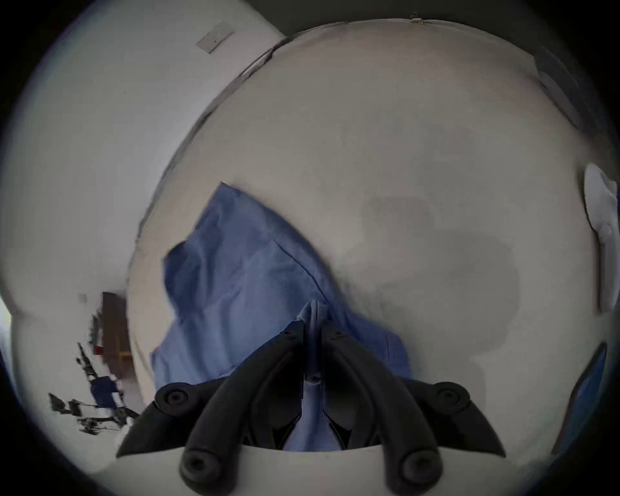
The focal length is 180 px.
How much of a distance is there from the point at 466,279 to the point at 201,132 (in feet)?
2.72

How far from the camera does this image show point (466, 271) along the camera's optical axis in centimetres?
10.2

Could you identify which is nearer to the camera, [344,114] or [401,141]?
[401,141]

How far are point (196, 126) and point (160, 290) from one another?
0.69 meters

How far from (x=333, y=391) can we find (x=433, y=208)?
0.14 metres

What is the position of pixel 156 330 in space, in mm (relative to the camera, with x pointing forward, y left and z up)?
(374, 443, -237)

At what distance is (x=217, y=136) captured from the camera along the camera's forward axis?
15.78 inches

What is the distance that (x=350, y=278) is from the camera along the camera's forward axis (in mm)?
149

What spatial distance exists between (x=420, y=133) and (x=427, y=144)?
0.02 metres

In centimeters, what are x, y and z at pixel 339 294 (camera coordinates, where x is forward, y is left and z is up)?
(15.2, -2.5, -3.9)

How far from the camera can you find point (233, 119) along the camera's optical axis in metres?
0.38

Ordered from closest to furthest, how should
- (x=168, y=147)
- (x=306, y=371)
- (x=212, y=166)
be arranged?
(x=306, y=371)
(x=212, y=166)
(x=168, y=147)

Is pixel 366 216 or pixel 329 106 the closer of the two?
pixel 366 216

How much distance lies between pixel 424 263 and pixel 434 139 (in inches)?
4.70

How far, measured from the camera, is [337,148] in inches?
7.20

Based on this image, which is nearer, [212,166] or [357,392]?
[357,392]

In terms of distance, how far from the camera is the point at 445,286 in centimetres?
10.9

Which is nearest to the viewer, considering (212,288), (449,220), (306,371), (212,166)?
(306,371)

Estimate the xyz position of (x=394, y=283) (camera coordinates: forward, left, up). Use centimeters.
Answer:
(13.1, -6.6, -2.7)

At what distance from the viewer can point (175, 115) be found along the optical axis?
1.936 ft

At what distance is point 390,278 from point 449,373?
0.09m

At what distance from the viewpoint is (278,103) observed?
27.8 centimetres

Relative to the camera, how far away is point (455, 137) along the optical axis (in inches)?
4.60
